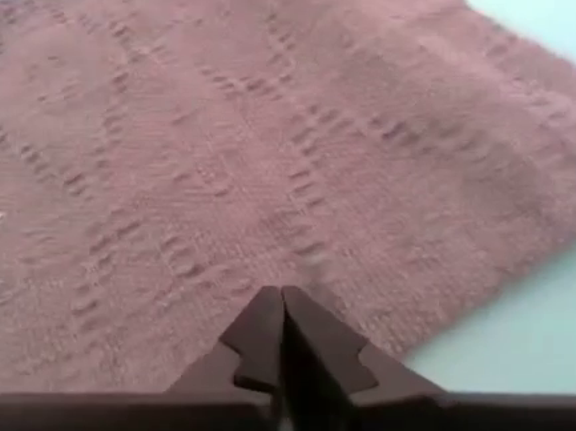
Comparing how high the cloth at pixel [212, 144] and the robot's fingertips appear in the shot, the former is higher.
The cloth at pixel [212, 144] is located 8.2 centimeters from the end effector's fingertips.
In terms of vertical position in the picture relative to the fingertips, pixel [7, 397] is further down.
